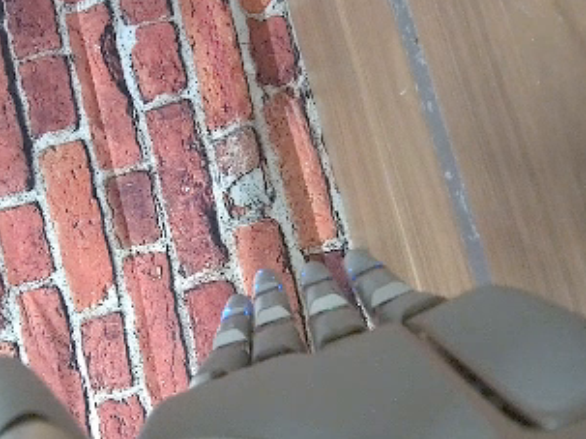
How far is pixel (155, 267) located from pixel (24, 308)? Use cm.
I get 16.5 centimetres.

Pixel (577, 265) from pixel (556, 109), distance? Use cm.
It's about 5.5 centimetres.

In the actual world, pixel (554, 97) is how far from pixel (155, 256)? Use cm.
approx 40.0 centimetres

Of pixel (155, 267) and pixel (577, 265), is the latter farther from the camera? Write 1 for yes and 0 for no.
0

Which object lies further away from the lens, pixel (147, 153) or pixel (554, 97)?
Pixel (147, 153) is further.

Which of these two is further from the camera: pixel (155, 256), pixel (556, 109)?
Pixel (155, 256) is the farther one.

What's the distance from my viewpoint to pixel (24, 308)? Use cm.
It's roughly 45.1 centimetres from the lens.

